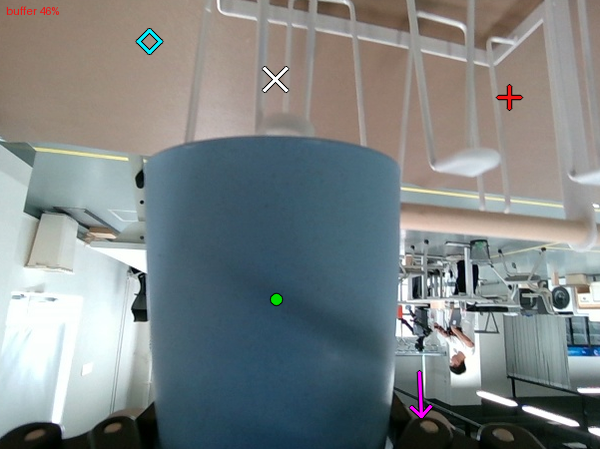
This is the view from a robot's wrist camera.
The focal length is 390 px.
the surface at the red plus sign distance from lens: 387 millimeters
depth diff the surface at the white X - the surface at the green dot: 279 millimeters
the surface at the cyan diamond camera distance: 327 millimeters
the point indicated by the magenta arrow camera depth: 112 millimeters
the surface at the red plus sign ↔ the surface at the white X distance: 237 millimeters
